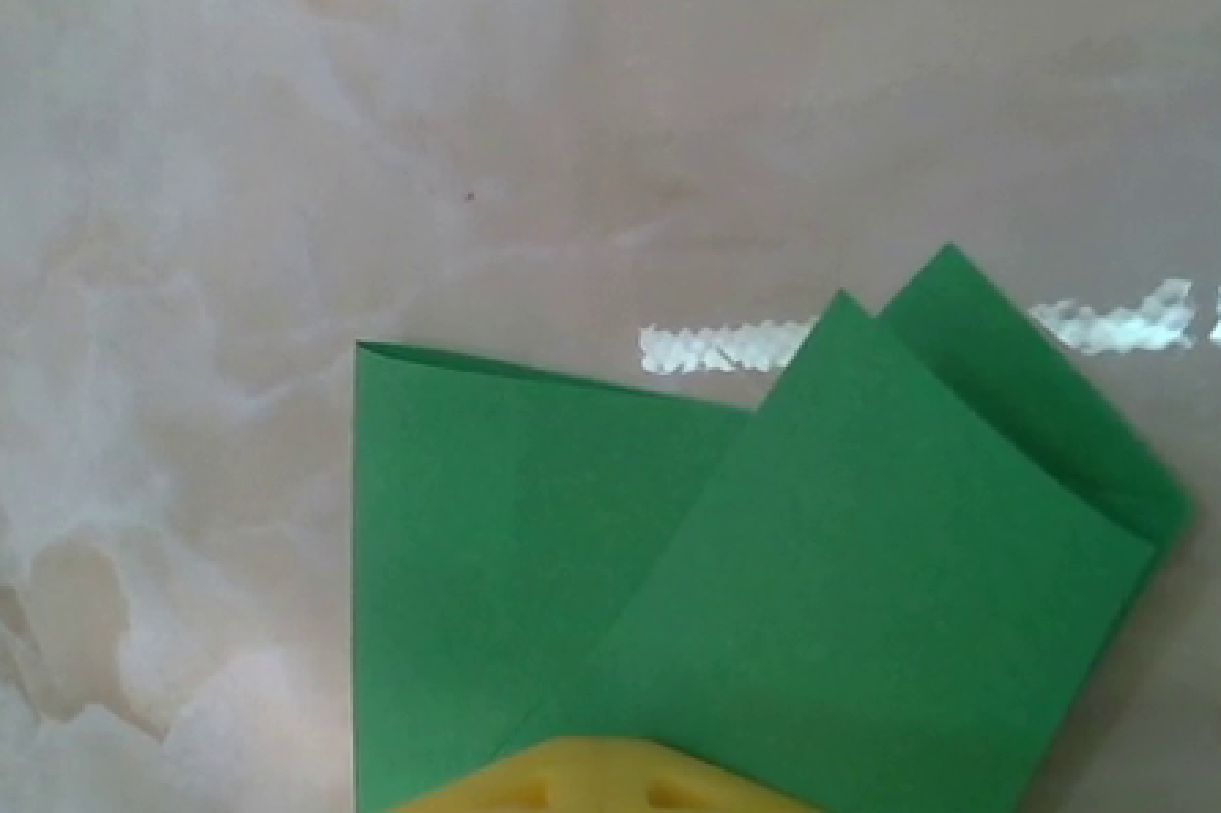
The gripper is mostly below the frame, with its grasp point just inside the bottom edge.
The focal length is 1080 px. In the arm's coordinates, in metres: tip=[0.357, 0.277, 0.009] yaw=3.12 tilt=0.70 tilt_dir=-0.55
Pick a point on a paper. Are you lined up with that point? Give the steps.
Paper: at (819, 568)
Going straight down, the gripper lands at: (615, 787)
Gap right in the picture ≈ 0.020 m
Gap up in the picture ≈ 0.024 m
Picture right, in the arm's axes = (cos(yaw), sin(yaw)) = (cos(3.12), sin(3.12)) = (-1.000, 0.022)
Picture up, in the arm's axes = (-sin(yaw), cos(yaw)) = (-0.022, -1.000)
Move = gap right · picture right + gap up · picture up = 0.020 · (-1.000, 0.022) + 0.024 · (-0.022, -1.000) = (-0.021, -0.024) m
New position = tip + move = (0.357, 0.277) + (-0.021, -0.024) = (0.336, 0.253) m
Length of the move = √((-0.021)² + (-0.024)²) = 0.032 m
Lined up (within 0.02 m)? 0.032 ≥ 0.02, so no
